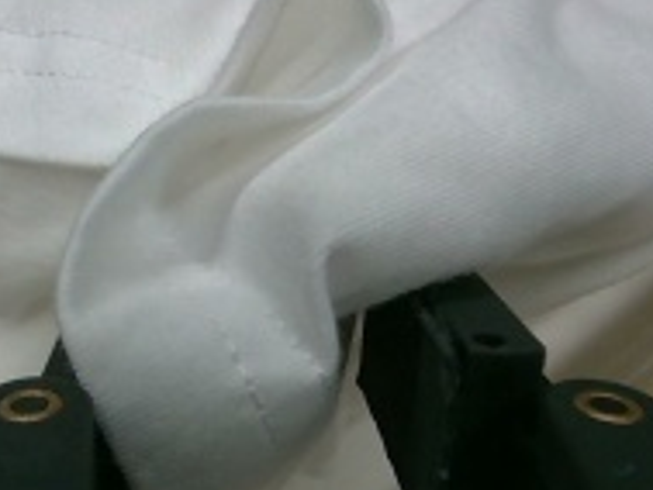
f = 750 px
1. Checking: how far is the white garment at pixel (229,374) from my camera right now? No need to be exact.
about 8 cm
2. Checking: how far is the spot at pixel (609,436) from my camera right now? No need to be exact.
about 7 cm
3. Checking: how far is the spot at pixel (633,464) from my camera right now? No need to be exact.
about 6 cm
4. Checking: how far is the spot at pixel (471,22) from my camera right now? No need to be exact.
about 9 cm
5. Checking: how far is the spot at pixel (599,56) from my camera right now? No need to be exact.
about 9 cm
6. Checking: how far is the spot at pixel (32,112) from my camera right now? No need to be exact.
about 10 cm
